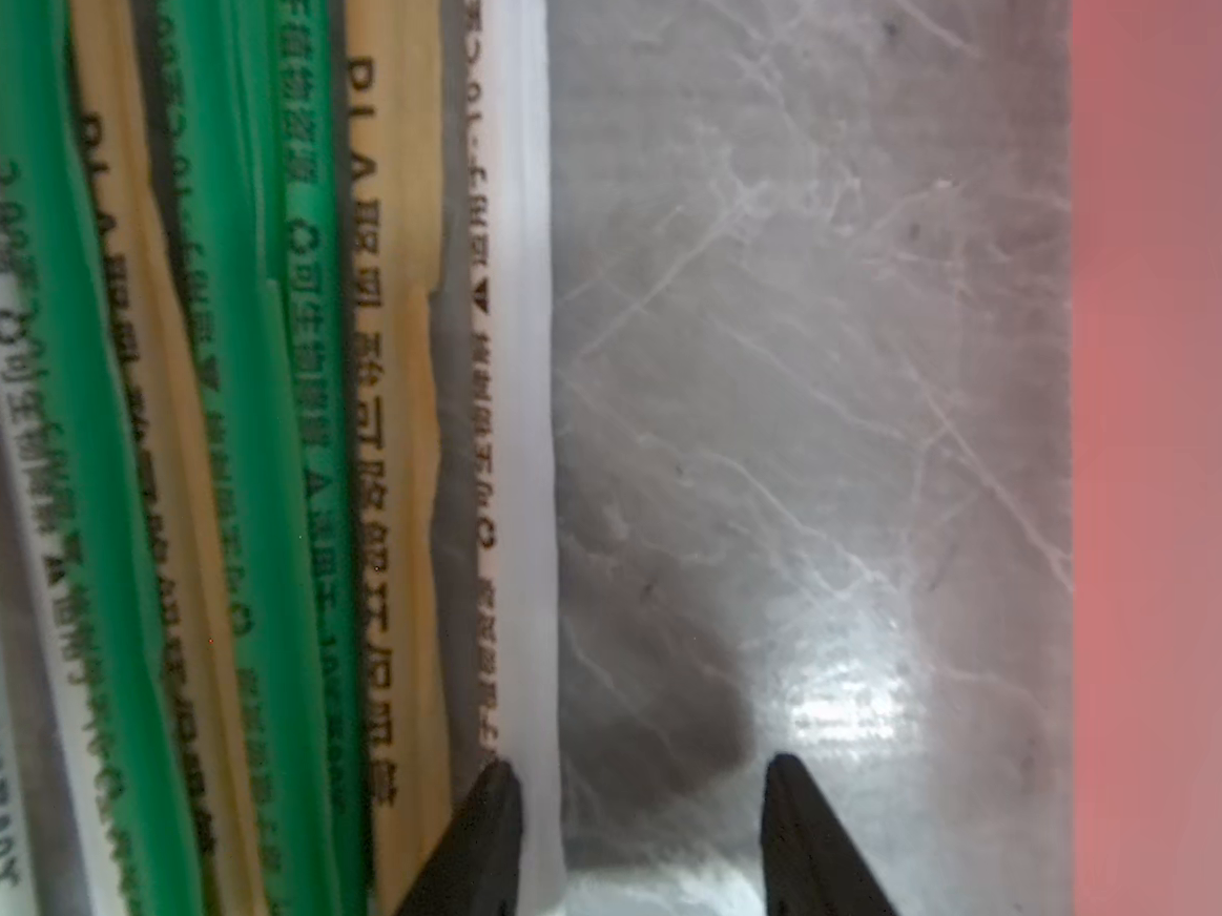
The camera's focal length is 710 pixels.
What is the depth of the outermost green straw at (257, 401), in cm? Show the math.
Actual size ≈ 1.0 cm
Edges: (206, 407), (291, 398)
Size in the image = √((291 - 206)² + (407 - 398)²) = 85 px
Distance = focal length · actual size / size in the image = 710 · 1.0 / 85 = 8.4 cm
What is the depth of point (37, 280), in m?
0.09
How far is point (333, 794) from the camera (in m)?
0.10
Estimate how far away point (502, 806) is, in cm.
8.2
